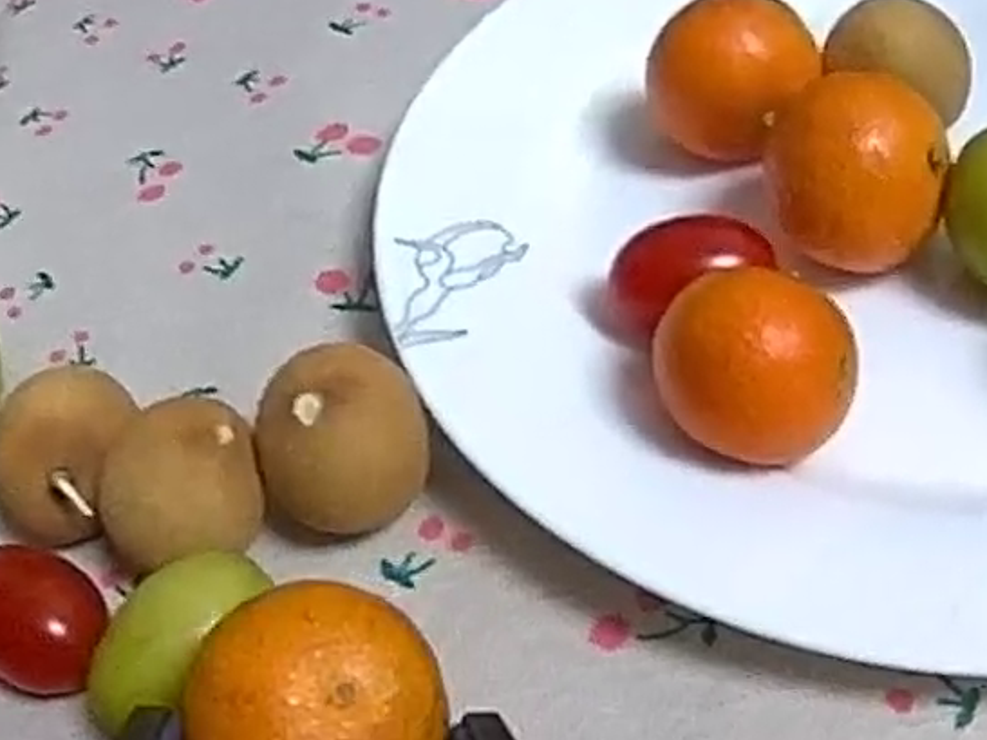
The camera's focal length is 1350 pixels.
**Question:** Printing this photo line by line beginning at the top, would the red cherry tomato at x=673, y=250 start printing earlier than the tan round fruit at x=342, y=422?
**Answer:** Yes

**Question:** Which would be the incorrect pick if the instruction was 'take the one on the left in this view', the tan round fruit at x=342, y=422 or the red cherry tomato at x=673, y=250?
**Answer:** The red cherry tomato

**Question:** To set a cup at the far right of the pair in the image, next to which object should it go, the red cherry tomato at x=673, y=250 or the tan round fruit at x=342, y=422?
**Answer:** The red cherry tomato

